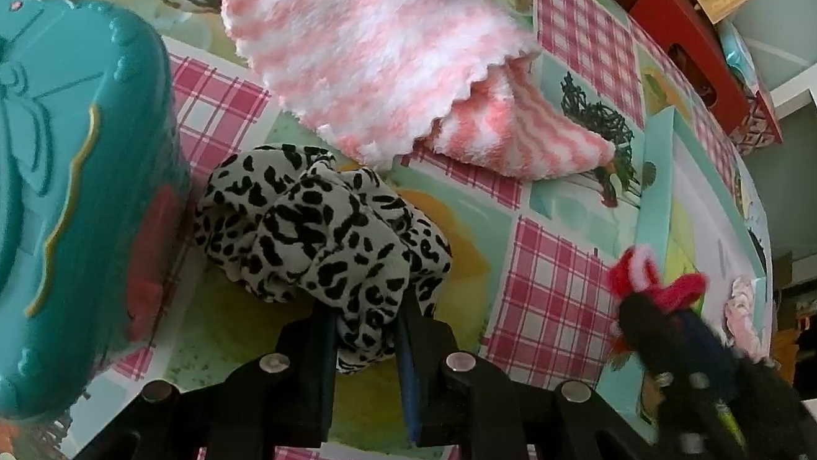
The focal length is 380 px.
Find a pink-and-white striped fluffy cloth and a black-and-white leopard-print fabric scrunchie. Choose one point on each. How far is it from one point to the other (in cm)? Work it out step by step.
Pink-and-white striped fluffy cloth: at (381, 62), depth ≈ 15.5 cm
Black-and-white leopard-print fabric scrunchie: at (285, 221), depth ≈ 9.6 cm
Difference across the image ≈ 6.9 cm
Depth difference = 15.5 - 9.6 = 5.9 cm
Straight-line distance = sqrt(difference across the image^2 + depth difference^2) = sqrt(6.9^2 + 5.9^2) = 9.1 cm
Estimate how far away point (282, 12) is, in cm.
14.9
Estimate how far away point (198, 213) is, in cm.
10.6
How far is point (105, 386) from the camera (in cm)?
10.0
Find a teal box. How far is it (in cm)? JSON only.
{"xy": [60, 179], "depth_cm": 4.3}
